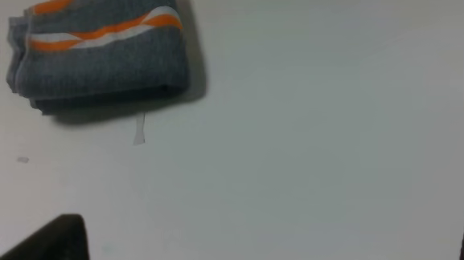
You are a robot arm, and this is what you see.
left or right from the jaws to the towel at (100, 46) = left
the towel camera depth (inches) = 19.7
